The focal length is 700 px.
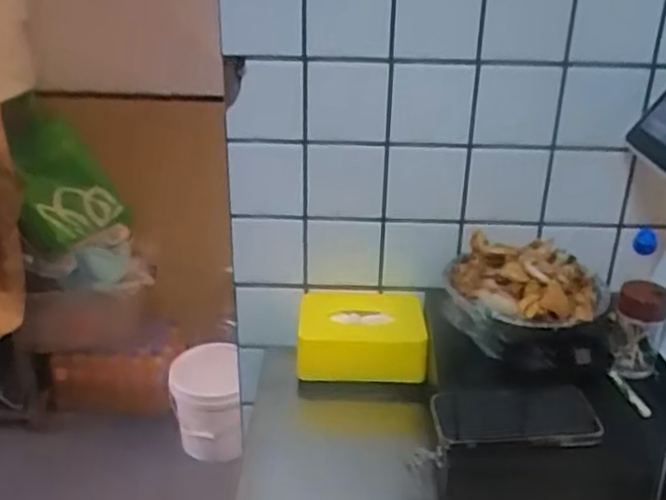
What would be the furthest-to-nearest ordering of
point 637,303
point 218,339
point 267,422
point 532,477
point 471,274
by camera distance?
point 218,339 → point 267,422 → point 471,274 → point 637,303 → point 532,477

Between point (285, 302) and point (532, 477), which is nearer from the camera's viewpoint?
point (532, 477)

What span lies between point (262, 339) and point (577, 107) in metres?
0.546

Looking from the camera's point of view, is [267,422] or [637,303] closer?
[637,303]

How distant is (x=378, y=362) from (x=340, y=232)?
0.195m

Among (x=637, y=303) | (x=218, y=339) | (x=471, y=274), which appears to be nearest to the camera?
(x=637, y=303)

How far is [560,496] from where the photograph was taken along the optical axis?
0.650 m

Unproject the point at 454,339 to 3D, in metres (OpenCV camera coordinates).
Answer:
(0.144, 0.107, 0.837)

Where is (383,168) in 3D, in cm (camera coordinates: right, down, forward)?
(6.7, -11.0, 94.0)

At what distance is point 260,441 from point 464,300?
1.451ft

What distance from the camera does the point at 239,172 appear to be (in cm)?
97.6

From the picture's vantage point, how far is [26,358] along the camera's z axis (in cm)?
258.2

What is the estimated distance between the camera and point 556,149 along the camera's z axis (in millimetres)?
832

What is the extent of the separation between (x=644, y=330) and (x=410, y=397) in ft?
0.971

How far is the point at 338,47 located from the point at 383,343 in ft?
1.205

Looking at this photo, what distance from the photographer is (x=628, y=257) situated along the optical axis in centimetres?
84.1

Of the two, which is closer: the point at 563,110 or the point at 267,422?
the point at 563,110

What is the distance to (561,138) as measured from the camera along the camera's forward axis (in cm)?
82.0

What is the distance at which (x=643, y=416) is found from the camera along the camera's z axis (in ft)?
2.268

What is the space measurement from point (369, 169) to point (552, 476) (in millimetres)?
462

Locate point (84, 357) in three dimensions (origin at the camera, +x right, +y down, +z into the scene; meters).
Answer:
(-0.930, 0.401, 2.630)

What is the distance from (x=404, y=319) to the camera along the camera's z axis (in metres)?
0.919

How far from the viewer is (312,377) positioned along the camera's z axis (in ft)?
2.963
